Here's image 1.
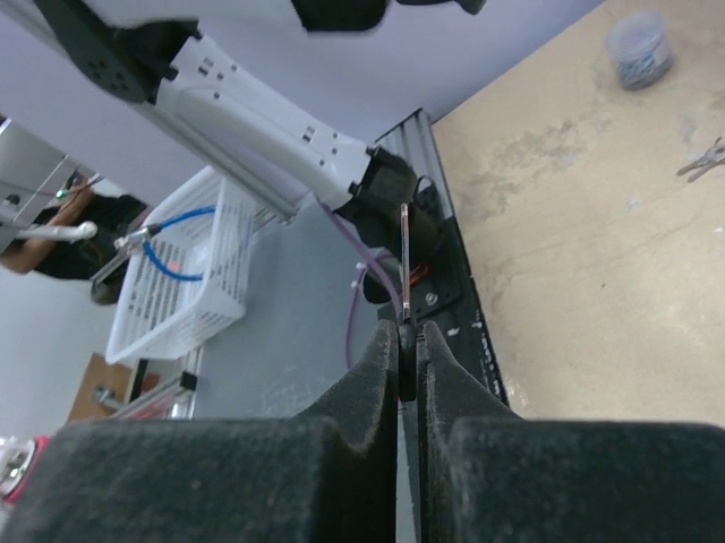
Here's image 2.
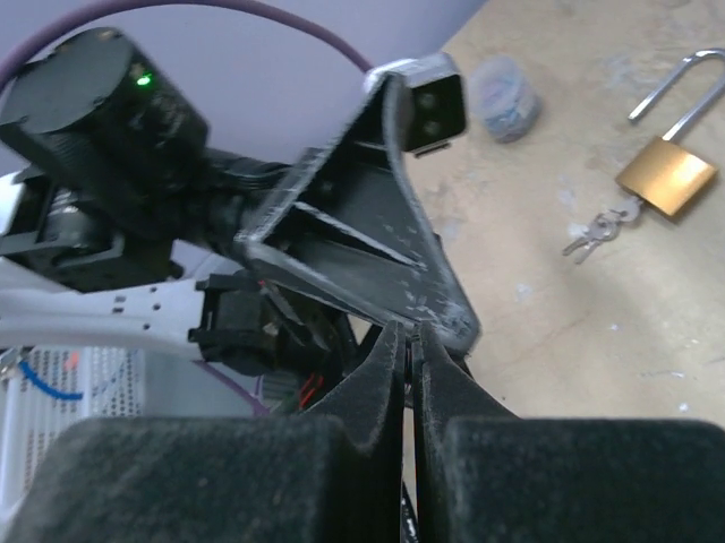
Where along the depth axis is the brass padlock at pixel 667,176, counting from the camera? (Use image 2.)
33.8 centimetres

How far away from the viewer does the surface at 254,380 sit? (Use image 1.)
72.4 centimetres

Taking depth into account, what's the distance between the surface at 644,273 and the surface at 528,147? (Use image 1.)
24.2 centimetres

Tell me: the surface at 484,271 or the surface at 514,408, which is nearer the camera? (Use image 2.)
the surface at 514,408

